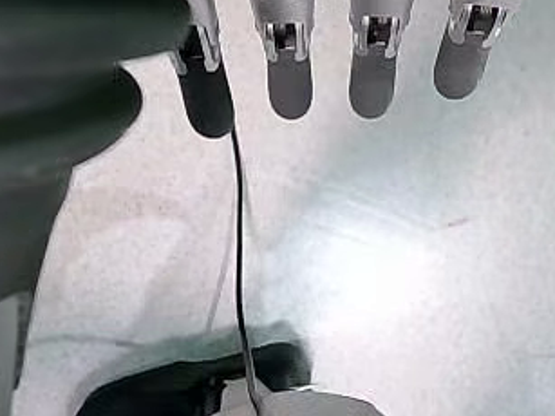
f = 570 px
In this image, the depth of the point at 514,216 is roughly 591 mm.
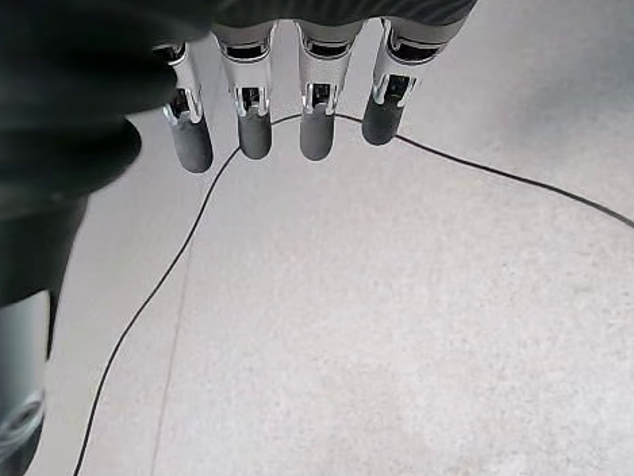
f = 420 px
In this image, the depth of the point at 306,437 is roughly 452 mm.
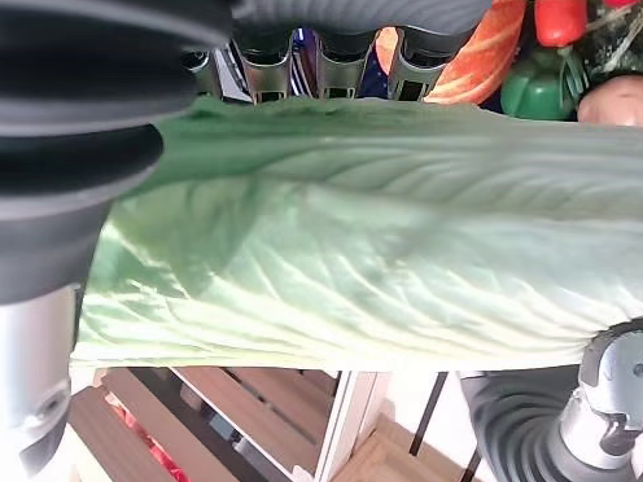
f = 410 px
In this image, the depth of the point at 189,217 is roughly 94 mm.
